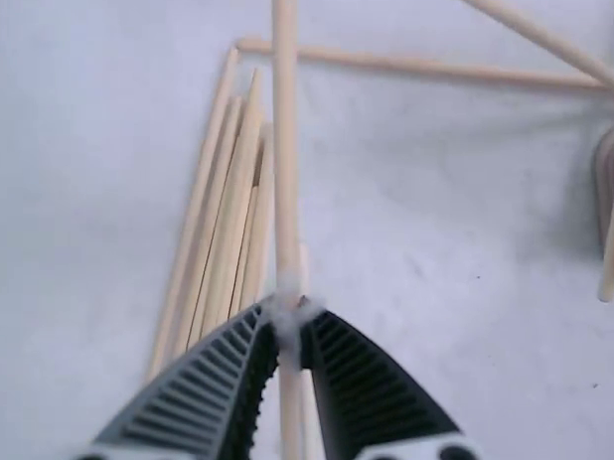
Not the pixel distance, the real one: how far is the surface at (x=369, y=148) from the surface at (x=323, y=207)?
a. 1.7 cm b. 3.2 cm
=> b
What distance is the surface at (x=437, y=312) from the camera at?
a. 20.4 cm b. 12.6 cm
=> a
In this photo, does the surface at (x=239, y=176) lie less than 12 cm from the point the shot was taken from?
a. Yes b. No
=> b
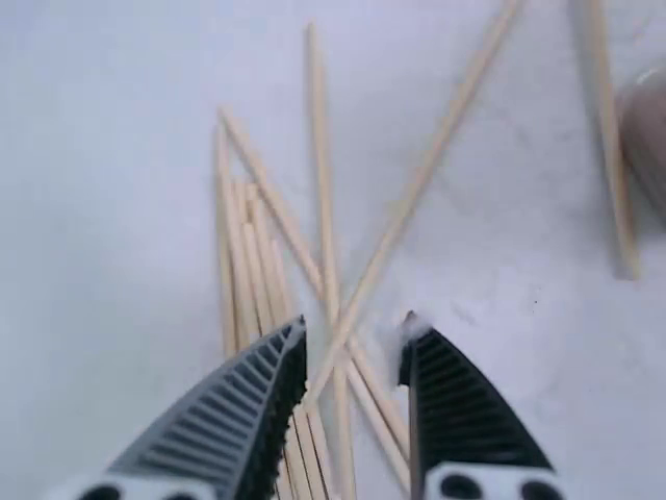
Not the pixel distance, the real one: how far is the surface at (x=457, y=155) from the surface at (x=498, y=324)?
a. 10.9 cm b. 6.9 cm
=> b
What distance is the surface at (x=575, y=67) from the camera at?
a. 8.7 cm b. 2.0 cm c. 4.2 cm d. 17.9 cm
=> d
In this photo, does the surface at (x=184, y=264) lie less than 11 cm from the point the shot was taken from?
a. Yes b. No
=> b
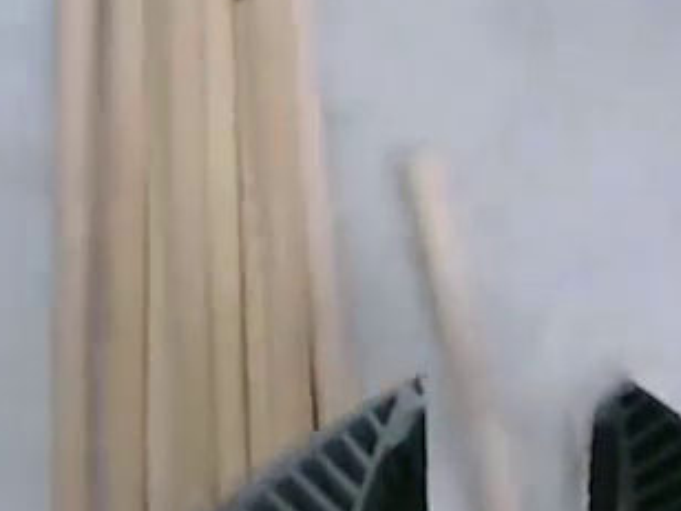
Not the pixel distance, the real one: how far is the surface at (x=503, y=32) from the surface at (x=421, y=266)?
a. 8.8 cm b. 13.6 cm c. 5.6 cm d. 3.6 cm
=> d
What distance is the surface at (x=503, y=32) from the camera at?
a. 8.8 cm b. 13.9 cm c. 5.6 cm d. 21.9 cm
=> b
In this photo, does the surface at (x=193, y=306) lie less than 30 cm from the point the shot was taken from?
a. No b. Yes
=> b
